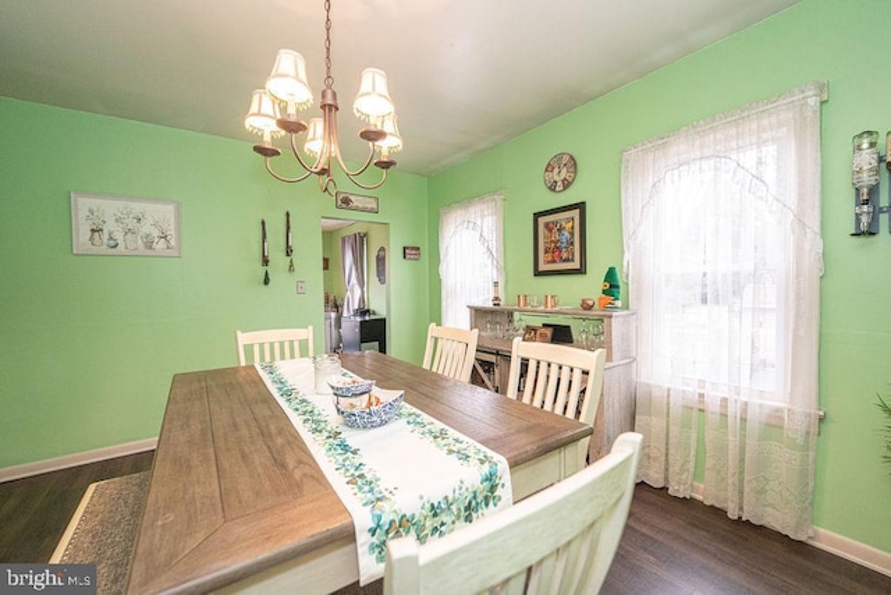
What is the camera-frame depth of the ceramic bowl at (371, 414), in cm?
109.7
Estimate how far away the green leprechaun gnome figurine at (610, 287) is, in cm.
225.0
